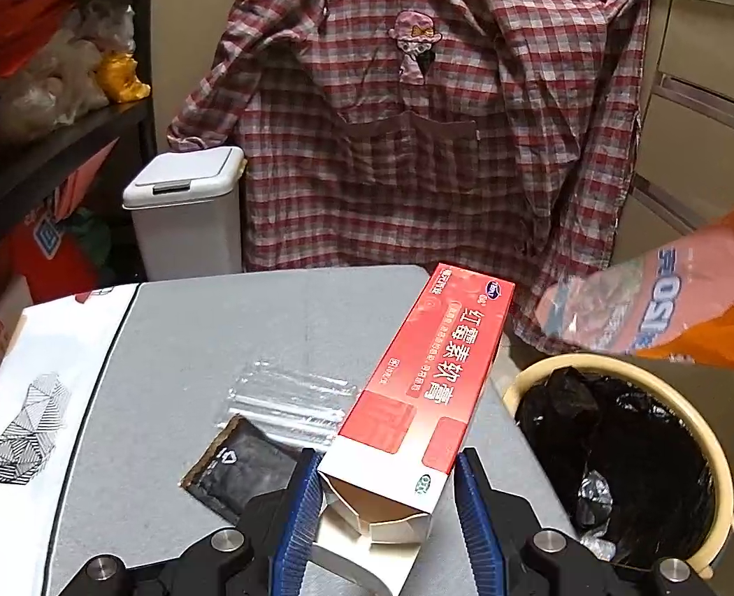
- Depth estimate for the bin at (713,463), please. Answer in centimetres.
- 32.3 cm
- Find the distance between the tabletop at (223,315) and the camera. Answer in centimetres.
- 41.8 cm
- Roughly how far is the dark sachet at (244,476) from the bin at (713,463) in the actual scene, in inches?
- 18.2 in
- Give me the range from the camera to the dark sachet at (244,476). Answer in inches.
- 10.6 in
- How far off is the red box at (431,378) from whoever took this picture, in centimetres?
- 13.1 cm
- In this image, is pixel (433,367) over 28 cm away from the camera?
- no
